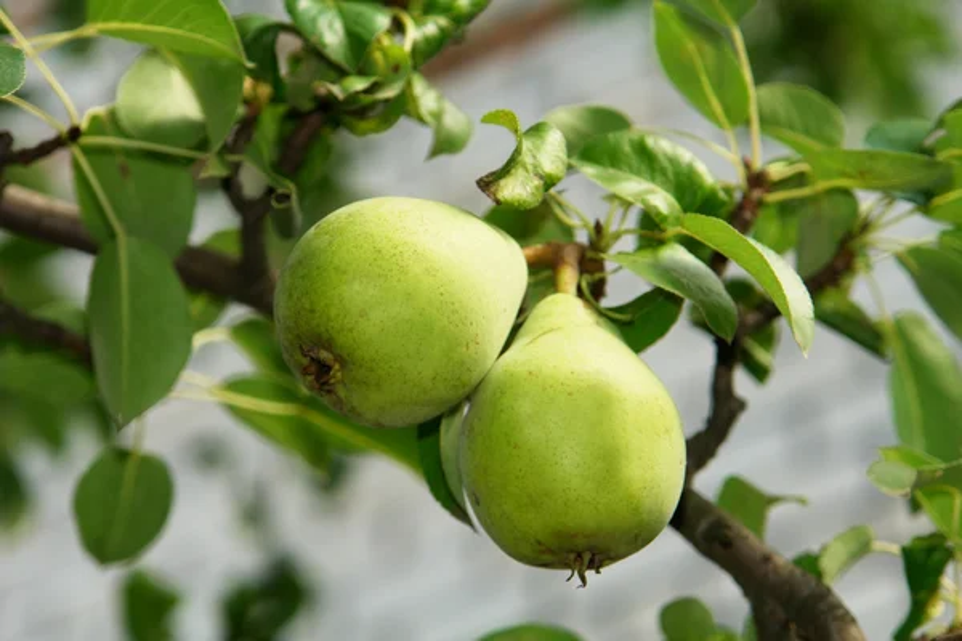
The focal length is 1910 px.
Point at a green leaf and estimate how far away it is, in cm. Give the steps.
Position in the image: (310, 412)
Opposite edges: (210, 390), (417, 455)
Span in pixels = √((417 - 210)² + (455 - 390)²) = 217 px
Real span ≈ 7.5 cm
Distance from the camera = focal length × real span / span in pixels = 1910 × 7.5 / 217 = 66.0 cm
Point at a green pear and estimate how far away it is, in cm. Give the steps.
Position in the image: (573, 444)
Opposite edges: (560, 294), (582, 579)
Span in pixels = √((582 - 560)² + (579 - 294)²) = 286 px
Real span ≈ 6.8 cm
Distance from the camera = focal length × real span / span in pixels = 1910 × 6.8 / 286 = 45.4 cm
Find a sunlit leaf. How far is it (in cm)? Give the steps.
Position in the image: (122, 503)
Opposite edges: (100, 561), (141, 454)
Span in pixels = √((141 - 100)² + (561 - 454)²) = 115 px
Real span ≈ 4.0 cm
Distance from the camera = focal length × real span / span in pixels = 1910 × 4.0 / 115 = 66.4 cm
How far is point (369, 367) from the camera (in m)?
0.458
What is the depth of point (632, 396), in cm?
46.0
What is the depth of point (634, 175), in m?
0.521
